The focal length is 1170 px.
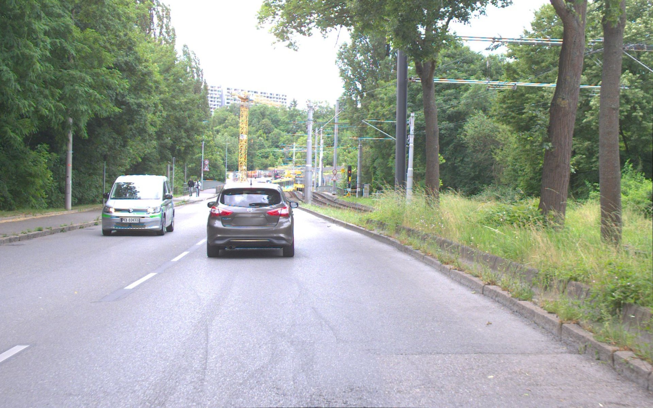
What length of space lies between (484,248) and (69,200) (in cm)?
3673

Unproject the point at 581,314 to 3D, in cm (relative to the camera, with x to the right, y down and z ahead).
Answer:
(252, 112, 1143)

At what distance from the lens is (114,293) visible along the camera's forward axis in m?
15.8

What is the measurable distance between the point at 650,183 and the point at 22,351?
51.5 meters

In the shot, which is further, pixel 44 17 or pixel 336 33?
pixel 336 33

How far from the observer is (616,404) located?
820 cm

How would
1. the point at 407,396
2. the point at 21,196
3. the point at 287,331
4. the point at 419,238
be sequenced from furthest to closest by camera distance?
the point at 21,196, the point at 419,238, the point at 287,331, the point at 407,396

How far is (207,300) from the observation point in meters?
15.1

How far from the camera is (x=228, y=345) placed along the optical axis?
10.8m

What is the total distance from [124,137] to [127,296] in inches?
1541

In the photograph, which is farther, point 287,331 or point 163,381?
point 287,331

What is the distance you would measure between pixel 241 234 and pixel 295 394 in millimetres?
14024

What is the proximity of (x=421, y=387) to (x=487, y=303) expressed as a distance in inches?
241

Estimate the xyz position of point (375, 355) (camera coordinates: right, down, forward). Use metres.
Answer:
(0.47, 1.41, 10.61)

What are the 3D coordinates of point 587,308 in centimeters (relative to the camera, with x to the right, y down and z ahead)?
(252, 103, 1115)

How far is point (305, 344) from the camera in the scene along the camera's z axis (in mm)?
11123

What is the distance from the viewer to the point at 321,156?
74.7 metres

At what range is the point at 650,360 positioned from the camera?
9.10m

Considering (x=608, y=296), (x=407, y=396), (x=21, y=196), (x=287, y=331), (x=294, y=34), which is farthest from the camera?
(x=21, y=196)

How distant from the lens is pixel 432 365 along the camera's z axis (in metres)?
9.86

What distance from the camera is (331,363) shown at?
9.83m

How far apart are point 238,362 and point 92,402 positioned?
2067mm

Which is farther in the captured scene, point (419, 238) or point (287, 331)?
point (419, 238)
